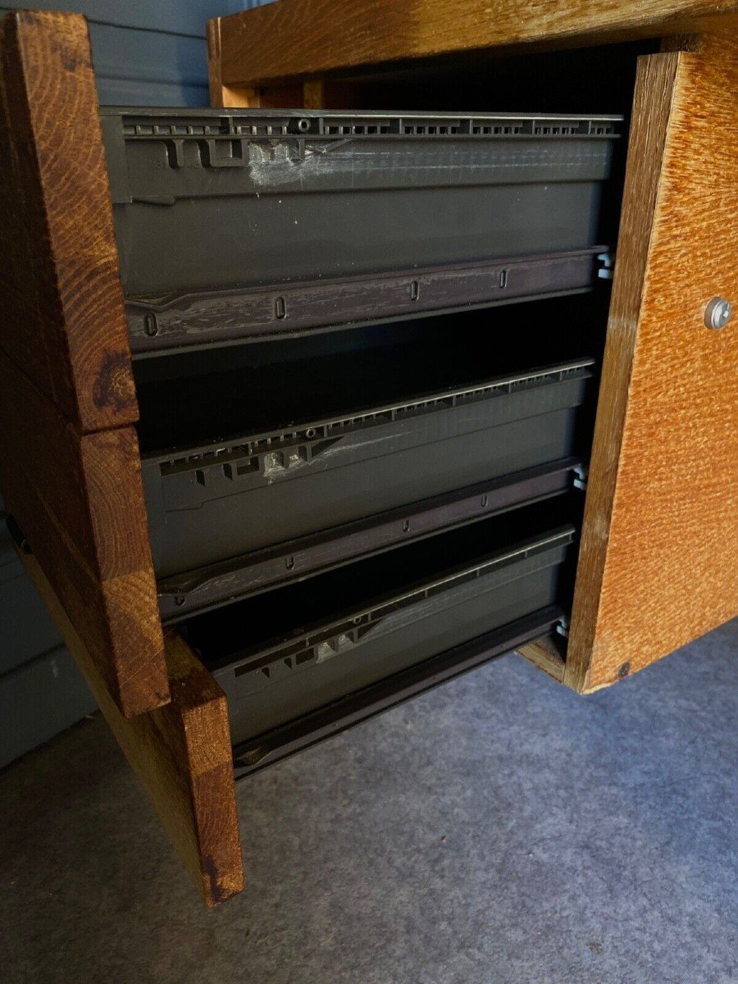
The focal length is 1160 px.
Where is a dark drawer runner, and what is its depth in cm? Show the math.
Position in the image: (389, 694)
Opposite edges: (233, 764), (561, 611)
Size in pixels = sqrt((561 - 233)**2 + (764 - 611)**2) = 362 px
Real size ~ 28.0 cm
Distance = focal length * real size / size in pixels = 1160 * 28.0 / 362 = 89.7 cm
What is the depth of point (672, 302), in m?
0.858
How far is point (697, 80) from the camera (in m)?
0.790
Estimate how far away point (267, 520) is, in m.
0.798
